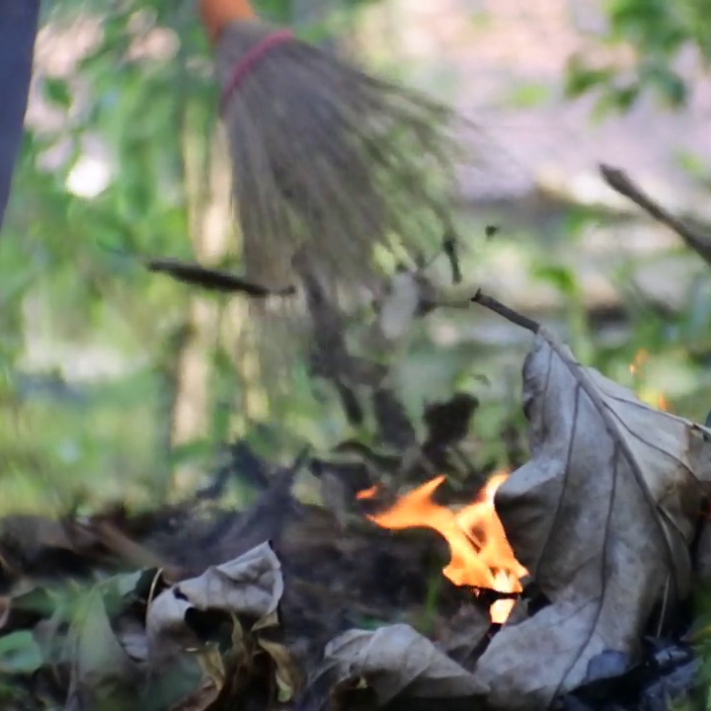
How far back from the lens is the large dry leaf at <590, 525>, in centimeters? roughly 137.0 cm
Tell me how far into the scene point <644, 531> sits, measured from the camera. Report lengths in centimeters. roughly 136.6 cm
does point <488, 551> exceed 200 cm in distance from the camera no
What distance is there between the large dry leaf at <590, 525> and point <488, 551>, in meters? roughly 0.122 m
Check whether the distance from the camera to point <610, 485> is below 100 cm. no
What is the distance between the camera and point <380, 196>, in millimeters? roughly 1927 mm
